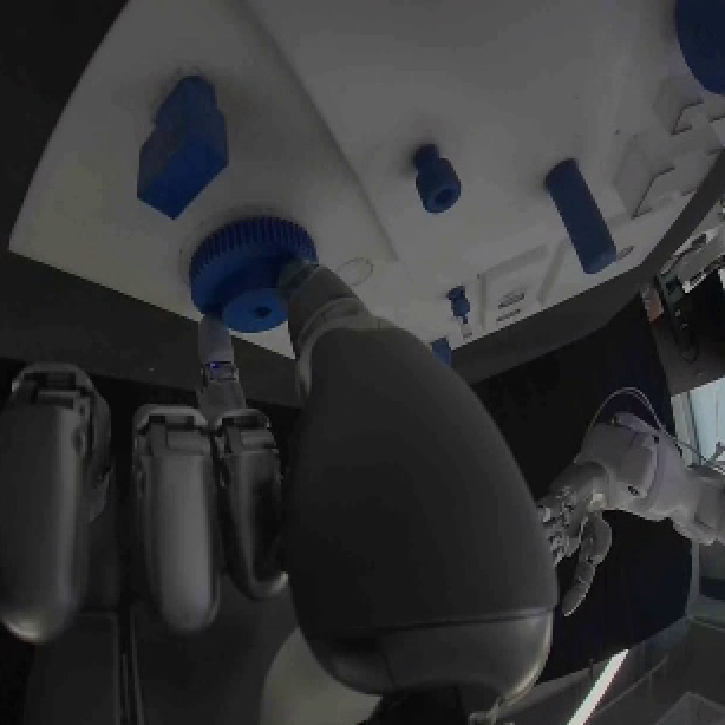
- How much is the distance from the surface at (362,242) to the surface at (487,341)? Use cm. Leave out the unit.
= 31.7
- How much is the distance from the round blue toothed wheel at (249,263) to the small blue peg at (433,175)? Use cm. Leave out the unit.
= 7.2
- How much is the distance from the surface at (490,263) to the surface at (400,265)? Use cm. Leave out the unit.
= 7.6
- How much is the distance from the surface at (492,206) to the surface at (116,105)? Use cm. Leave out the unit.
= 14.3
